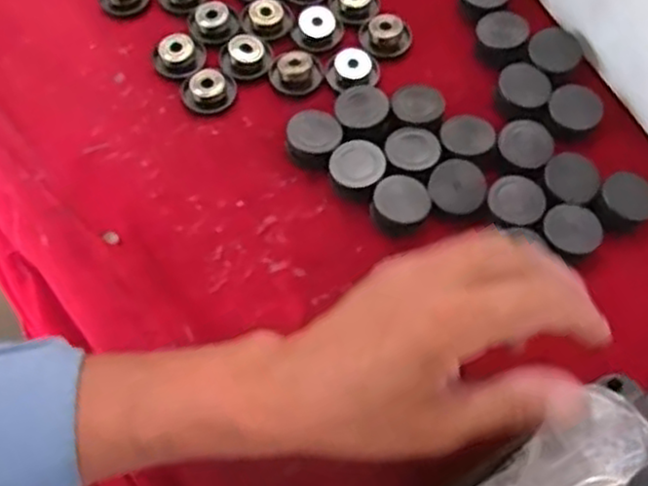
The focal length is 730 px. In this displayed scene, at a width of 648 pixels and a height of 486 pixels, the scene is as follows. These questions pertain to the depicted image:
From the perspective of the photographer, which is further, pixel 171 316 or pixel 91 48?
pixel 91 48

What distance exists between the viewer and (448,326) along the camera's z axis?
281 mm

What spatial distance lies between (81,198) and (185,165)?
6.4 centimetres

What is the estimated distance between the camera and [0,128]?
469 mm

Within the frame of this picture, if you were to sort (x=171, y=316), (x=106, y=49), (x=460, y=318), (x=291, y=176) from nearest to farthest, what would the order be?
(x=460, y=318) < (x=171, y=316) < (x=291, y=176) < (x=106, y=49)

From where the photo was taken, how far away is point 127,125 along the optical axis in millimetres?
467

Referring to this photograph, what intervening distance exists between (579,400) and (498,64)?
256 mm

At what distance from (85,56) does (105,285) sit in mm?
169

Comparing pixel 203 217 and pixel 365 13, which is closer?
pixel 203 217

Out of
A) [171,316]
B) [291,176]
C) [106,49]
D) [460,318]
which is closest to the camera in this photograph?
[460,318]

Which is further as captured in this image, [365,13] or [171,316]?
[365,13]

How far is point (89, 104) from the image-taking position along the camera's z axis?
0.475 m

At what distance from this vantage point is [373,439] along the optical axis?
0.971 ft

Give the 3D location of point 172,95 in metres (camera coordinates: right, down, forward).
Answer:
(-0.096, -0.092, 0.482)

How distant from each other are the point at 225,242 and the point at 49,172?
11.6cm

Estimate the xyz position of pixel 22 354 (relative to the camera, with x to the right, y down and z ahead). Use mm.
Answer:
(-137, 52, 337)

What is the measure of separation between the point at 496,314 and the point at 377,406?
6.0 centimetres

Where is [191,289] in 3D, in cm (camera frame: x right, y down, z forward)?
(-7.4, 2.7, 41.2)

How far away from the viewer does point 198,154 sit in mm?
461

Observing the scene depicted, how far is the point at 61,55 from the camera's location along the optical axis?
499 mm

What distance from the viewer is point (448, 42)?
497 mm

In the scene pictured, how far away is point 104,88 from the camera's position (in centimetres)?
48.1

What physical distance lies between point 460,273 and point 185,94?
0.831 ft
